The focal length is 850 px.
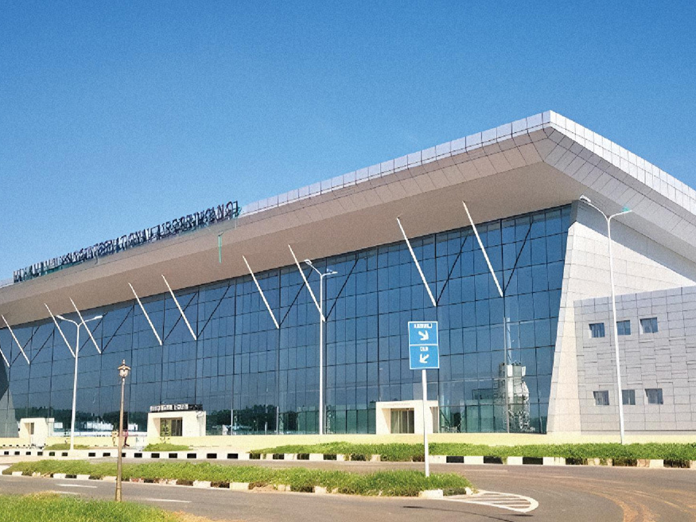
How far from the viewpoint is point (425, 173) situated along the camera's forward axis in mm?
45229

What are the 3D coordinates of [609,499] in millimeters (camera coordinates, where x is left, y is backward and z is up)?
(-5497, -17753, -5004)

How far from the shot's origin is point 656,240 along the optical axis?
4934 centimetres

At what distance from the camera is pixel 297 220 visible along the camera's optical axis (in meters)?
54.4

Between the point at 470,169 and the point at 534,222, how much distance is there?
6937mm

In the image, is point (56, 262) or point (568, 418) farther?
point (56, 262)

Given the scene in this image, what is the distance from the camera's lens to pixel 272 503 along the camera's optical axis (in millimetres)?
19384

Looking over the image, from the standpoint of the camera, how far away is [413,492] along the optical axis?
65.5 feet

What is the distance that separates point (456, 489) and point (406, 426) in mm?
35591

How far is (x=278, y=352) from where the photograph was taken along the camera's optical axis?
6503cm

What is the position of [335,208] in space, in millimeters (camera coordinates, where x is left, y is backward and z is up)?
(774, -51505, 3170)

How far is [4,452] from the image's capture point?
196ft

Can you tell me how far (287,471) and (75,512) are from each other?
1003 centimetres

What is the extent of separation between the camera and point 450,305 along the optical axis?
5275 centimetres

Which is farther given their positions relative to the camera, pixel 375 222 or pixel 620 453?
pixel 375 222

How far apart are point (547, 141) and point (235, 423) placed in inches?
1506

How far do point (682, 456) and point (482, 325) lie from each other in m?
22.5

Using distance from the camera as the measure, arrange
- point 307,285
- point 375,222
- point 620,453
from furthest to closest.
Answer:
1. point 307,285
2. point 375,222
3. point 620,453

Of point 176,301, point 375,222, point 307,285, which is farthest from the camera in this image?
point 176,301

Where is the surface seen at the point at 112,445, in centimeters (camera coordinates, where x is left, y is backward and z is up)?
(1968, -7085, -1539)

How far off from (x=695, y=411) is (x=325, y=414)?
26659mm

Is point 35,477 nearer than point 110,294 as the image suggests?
Yes

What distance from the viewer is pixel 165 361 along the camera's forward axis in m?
75.5
